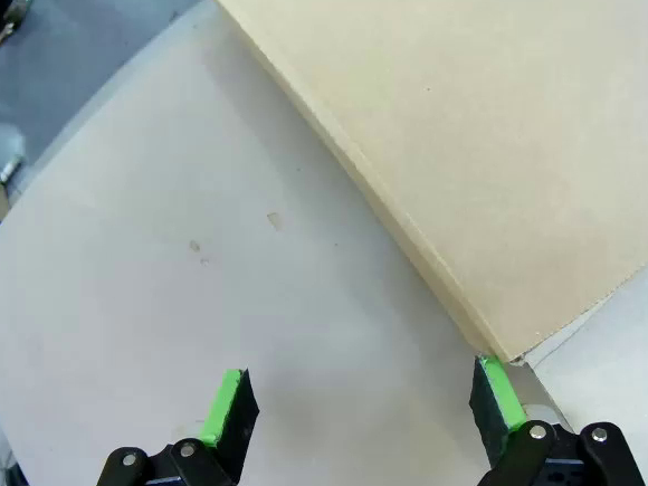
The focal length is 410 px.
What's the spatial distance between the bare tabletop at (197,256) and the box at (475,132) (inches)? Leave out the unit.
8.0

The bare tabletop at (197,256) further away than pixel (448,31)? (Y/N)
Y

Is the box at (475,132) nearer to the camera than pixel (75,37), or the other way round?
box at (475,132)

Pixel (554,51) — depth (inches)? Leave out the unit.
4.6

